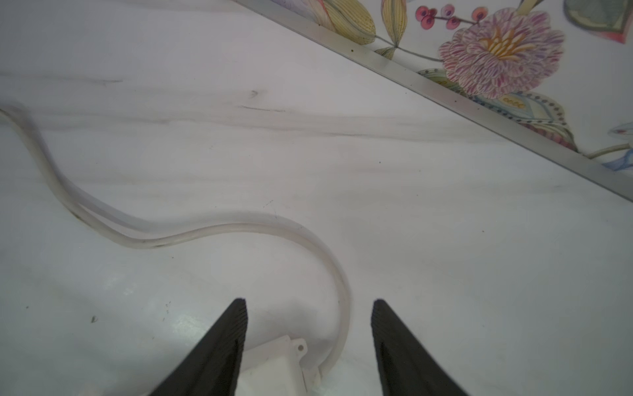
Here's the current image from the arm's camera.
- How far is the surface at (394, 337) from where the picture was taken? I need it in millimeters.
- 74 mm
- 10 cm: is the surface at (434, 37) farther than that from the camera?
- yep
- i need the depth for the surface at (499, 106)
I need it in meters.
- 0.24 m
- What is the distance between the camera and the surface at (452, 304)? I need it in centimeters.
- 18 cm
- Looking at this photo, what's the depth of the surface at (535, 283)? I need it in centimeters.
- 19 cm
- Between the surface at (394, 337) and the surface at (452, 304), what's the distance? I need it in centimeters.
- 14 cm
